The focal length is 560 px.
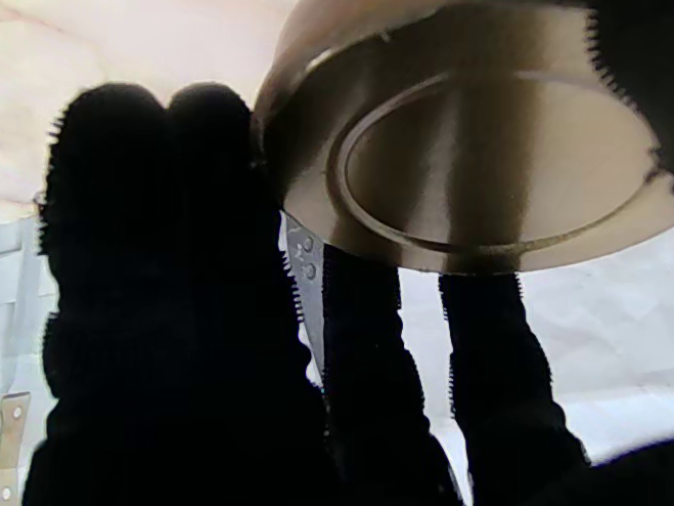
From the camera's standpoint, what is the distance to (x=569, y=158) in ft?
0.33

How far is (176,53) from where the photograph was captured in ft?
1.01

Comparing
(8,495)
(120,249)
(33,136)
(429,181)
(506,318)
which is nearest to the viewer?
(120,249)

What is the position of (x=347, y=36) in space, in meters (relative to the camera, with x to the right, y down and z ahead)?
(0.002, -0.033, 0.083)

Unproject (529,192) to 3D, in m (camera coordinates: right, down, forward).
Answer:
(0.039, -0.012, 0.109)

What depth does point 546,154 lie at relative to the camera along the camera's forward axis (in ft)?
0.33

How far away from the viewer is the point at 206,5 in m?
0.27

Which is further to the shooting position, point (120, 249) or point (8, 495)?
point (8, 495)

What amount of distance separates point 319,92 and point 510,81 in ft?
0.10

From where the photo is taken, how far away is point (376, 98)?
91 mm

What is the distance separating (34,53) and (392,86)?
10.85 inches

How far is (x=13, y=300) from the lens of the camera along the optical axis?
558mm

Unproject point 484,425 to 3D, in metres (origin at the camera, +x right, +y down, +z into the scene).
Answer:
(0.035, 0.040, 0.131)

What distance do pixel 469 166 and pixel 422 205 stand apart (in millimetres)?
14

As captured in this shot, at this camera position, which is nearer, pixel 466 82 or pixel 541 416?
pixel 466 82

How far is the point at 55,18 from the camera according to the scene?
27.0 cm

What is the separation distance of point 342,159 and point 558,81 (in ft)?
0.13

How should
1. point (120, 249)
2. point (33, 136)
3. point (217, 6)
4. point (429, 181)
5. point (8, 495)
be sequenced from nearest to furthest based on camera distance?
1. point (120, 249)
2. point (429, 181)
3. point (217, 6)
4. point (33, 136)
5. point (8, 495)

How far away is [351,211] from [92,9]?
0.22 metres

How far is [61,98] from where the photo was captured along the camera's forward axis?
0.34m

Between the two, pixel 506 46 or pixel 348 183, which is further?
pixel 348 183

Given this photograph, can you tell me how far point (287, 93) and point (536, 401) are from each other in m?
0.09

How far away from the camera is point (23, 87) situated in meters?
0.32
